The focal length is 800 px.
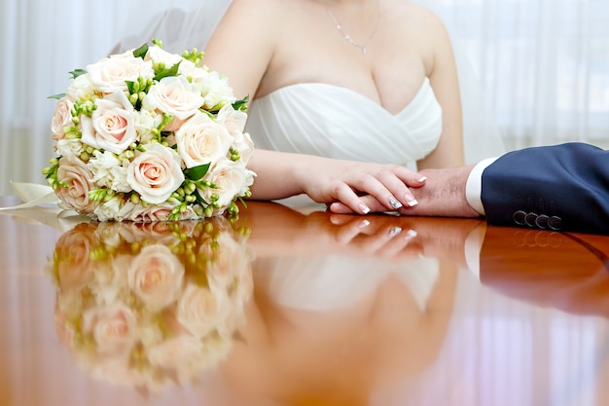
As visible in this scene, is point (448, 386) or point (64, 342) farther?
point (64, 342)

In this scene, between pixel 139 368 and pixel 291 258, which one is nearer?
pixel 139 368

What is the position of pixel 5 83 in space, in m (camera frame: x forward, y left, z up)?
(3.45, 1.29, 0.52)

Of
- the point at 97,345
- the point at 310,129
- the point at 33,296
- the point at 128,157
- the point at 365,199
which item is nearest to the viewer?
the point at 97,345

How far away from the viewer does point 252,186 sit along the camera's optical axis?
1.66 m

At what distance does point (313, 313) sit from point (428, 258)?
0.30 m

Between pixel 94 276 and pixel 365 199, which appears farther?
pixel 365 199

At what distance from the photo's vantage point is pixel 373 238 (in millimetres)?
972

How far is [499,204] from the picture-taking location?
3.88ft

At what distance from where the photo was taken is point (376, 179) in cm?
135

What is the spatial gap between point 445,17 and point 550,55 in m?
0.69

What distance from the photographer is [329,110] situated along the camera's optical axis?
1953mm

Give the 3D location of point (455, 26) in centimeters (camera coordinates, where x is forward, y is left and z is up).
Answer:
(309, -58, 68)

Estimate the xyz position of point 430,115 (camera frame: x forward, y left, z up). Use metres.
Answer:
(2.11, -0.33, 0.23)

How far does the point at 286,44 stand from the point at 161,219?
0.91 metres

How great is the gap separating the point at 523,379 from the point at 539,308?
0.62 ft

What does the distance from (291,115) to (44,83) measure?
187cm

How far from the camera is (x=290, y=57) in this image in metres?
1.95

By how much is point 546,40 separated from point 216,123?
223 cm

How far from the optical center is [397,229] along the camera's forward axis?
1087 millimetres

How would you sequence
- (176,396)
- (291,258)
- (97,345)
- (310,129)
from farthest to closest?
(310,129), (291,258), (97,345), (176,396)

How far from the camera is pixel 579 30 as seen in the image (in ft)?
9.98

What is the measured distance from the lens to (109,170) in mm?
1077
